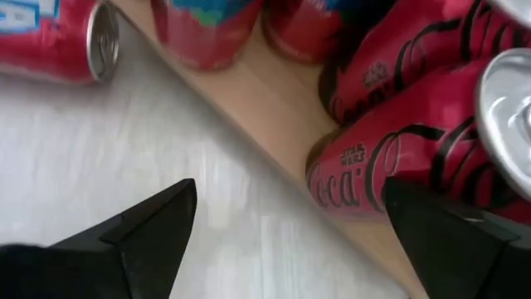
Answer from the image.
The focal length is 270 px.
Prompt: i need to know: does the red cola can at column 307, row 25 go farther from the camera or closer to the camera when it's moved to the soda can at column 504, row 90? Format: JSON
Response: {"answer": "closer"}

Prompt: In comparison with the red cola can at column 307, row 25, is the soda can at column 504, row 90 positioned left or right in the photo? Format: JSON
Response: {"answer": "right"}

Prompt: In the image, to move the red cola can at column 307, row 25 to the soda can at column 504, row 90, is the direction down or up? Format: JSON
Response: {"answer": "down"}

